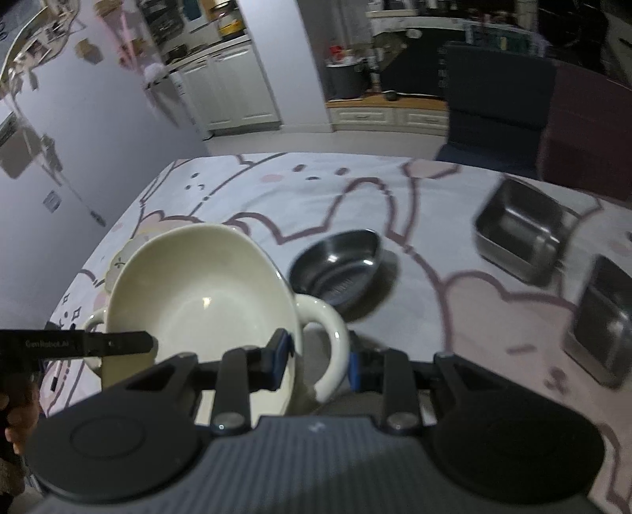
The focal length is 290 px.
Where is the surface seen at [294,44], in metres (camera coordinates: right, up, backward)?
(-0.155, 1.553, -1.582)

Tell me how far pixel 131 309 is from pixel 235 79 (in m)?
2.498

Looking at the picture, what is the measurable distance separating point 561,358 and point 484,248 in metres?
0.160

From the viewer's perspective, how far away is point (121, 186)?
2.873 feet

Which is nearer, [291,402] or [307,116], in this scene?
[291,402]

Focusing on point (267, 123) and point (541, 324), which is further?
point (267, 123)

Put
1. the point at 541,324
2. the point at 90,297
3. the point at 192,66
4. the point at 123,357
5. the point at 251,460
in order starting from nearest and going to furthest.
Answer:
the point at 251,460
the point at 123,357
the point at 541,324
the point at 90,297
the point at 192,66

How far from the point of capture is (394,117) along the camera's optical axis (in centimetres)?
182.0

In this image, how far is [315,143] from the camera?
6.722 feet

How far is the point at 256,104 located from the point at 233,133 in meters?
0.479

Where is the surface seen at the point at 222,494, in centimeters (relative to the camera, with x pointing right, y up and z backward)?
(-1.5, -3.7, -3.6)

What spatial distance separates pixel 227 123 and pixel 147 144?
5.918 feet

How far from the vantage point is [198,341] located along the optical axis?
7.42 inches

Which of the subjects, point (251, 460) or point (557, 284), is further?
point (557, 284)

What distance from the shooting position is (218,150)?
7.978 ft

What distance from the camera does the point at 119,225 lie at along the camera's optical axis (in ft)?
2.004

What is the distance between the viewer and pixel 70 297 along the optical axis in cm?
49.8

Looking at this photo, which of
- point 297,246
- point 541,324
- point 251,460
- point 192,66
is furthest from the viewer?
point 192,66

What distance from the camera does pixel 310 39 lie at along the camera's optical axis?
155.0cm

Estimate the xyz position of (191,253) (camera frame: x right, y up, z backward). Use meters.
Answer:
(-0.088, 0.011, -0.192)

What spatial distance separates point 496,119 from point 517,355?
940 mm

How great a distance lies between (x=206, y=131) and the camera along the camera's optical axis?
2631 mm

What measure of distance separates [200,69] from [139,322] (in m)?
2.694
